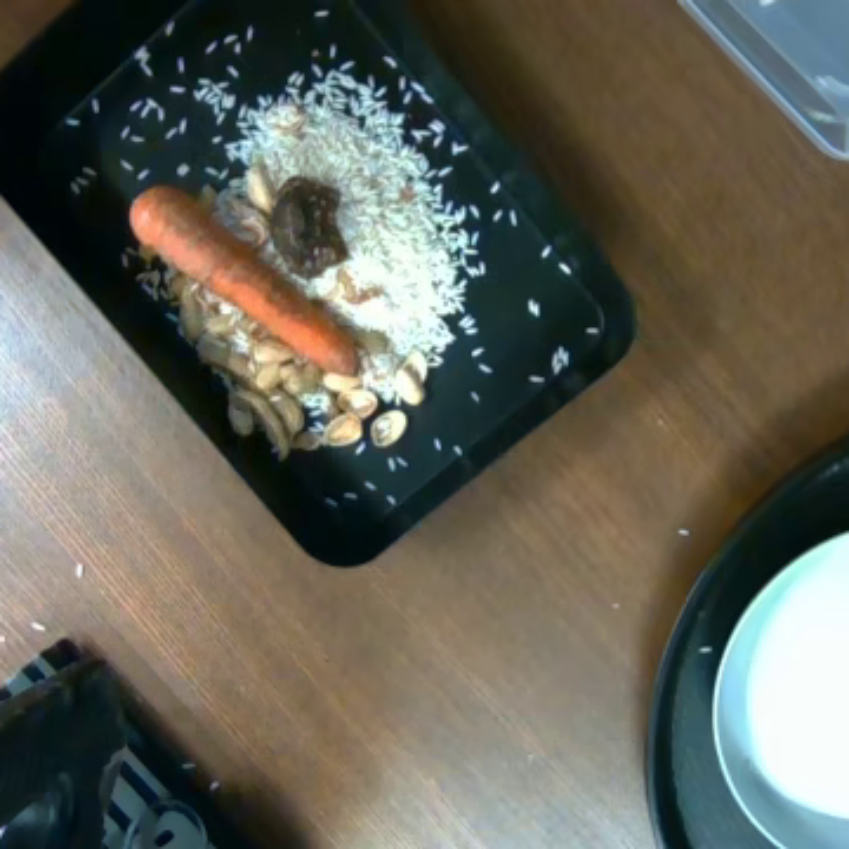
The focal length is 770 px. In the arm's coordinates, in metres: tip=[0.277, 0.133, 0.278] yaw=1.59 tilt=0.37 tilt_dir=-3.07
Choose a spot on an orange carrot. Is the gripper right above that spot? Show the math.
Orange carrot: pixel (175, 227)
Going straight down, the gripper lands at: (510, 450)
Gap right in the image ≈ -0.150 m
Gap up in the image ≈ 0.099 m
Image right, in the arm's axes = (cos(yaw), sin(yaw)) = (cos(1.59), sin(1.59)) = (-0.019, 1.000)
Image up, in the arm's axes = (-sin(yaw), cos(yaw)) = (-1.000, -0.019)
Move = gap right * image right + gap up * image up = -0.150 * (-0.019, 1.000) + 0.099 * (-1.000, -0.019) = (-0.096, -0.152) m
Goal = tip + move = (0.277, 0.133) + (-0.096, -0.152) = (0.181, -0.019) m
Distance to move = sqrt((-0.096)^2 + (-0.152)^2) = 0.180 m
Lined up (within 0.02 m)? 0.180 >= 0.02, so no
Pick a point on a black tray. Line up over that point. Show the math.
Black tray: pixel (38, 133)
Going straight down, the gripper lands at: (510, 450)
Gap right in the image ≈ -0.228 m
Gap up in the image ≈ 0.148 m
Image right, in the arm's axes = (cos(yaw), sin(yaw)) = (cos(1.59), sin(1.59)) = (-0.019, 1.000)
Image up, in the arm's axes = (-sin(yaw), cos(yaw)) = (-1.000, -0.019)
Move = gap right * image right + gap up * image up = -0.228 * (-0.019, 1.000) + 0.148 * (-1.000, -0.019) = (-0.144, -0.231) m
Goal = tip + move = (0.277, 0.133) + (-0.144, -0.231) = (0.133, -0.098) m
Distance to move = sqrt((-0.144)^2 + (-0.231)^2) = 0.272 m
Lined up to begin with (within 0.02 m)? 0.272 >= 0.02, so no
